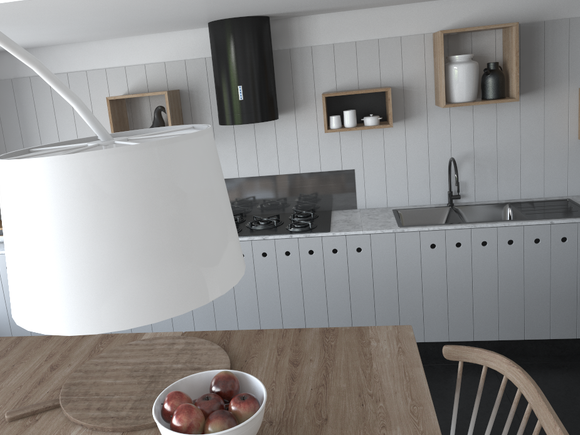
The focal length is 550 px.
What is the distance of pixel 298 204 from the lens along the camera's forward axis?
4123 millimetres

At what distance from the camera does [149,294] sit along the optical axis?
0.89 m

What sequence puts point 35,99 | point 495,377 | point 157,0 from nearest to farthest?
1. point 157,0
2. point 495,377
3. point 35,99

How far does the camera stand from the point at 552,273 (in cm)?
351

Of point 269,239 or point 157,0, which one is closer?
point 157,0

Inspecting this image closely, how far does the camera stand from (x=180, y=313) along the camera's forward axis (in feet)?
3.02

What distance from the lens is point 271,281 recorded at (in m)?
3.69

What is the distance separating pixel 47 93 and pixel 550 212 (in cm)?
363

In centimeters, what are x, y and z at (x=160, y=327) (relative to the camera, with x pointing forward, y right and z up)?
(386, -90, -76)

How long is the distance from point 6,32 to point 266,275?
2.13 m

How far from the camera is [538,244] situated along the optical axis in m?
3.47

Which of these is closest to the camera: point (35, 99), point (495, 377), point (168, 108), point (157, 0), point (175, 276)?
point (175, 276)

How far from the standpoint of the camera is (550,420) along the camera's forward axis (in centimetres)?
155

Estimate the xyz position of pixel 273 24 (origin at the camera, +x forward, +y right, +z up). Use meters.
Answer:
(3.81, -0.12, 1.35)

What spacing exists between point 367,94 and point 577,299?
1.86 meters

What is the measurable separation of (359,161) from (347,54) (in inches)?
29.9

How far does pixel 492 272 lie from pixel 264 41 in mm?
2056

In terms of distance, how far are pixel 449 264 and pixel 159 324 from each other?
1.97 metres

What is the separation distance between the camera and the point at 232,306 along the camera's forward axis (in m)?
3.76

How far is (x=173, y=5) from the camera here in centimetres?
263

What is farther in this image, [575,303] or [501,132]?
[501,132]

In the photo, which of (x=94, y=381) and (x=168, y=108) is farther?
(x=168, y=108)

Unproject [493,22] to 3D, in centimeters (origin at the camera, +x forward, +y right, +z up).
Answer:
(369, 134, 130)
